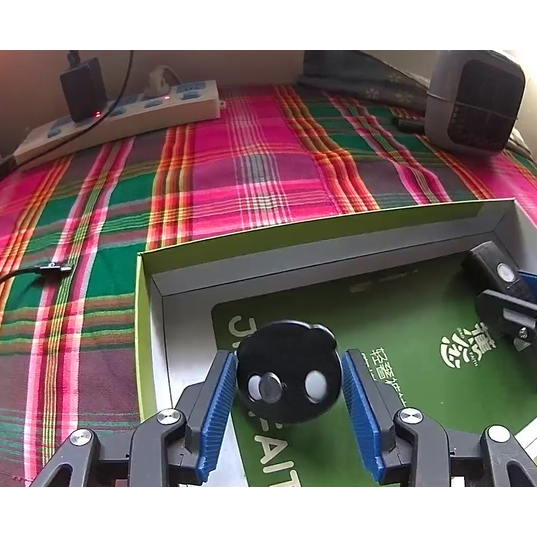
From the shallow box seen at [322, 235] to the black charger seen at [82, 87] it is 31 centimeters.
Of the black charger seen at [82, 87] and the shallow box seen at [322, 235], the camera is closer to the shallow box.
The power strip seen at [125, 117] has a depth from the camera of 26 centimeters.
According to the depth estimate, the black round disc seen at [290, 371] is 11 centimeters from the camera.
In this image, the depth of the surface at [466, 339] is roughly 14 centimeters.
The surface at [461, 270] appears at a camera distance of 17 centimeters.
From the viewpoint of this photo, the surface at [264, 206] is 20 centimeters away.
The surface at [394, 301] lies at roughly 15 centimeters from the camera.
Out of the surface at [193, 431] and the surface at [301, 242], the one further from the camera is the surface at [301, 242].
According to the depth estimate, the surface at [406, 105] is 33 centimeters from the camera.
